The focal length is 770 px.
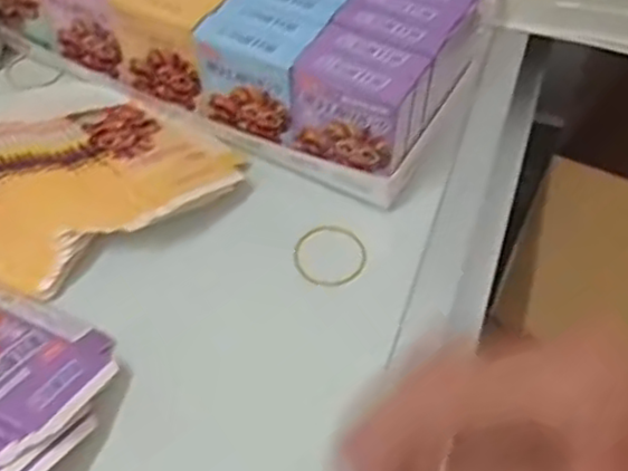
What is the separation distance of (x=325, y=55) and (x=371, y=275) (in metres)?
0.132

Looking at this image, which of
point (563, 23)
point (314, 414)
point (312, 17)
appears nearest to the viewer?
point (314, 414)

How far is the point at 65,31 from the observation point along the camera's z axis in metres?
0.520

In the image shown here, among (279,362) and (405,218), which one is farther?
(405,218)

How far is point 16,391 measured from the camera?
1.247 ft

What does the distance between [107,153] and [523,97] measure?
0.315 meters

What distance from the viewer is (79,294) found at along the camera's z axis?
1.499 feet

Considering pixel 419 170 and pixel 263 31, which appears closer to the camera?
pixel 263 31

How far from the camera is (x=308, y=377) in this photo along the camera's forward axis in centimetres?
42.7

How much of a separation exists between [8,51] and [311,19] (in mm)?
273

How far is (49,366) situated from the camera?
0.400 metres

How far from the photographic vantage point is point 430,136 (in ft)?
1.602

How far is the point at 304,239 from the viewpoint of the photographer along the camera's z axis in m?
0.472

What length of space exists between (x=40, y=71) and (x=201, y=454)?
1.093ft

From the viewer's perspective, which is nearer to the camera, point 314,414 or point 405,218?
point 314,414

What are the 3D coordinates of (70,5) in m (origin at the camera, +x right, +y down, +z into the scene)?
(-0.161, -0.153, 0.494)

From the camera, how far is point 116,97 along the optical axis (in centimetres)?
54.3

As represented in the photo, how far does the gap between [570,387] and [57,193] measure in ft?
1.068

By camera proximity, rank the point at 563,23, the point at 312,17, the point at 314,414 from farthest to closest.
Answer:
the point at 563,23 → the point at 312,17 → the point at 314,414

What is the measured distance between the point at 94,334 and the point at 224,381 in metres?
0.081

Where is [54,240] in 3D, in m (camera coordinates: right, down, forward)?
(-0.153, 0.003, 0.446)

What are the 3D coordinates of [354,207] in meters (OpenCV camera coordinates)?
(0.025, -0.018, 0.480)

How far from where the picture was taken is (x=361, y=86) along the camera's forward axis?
1.358 feet
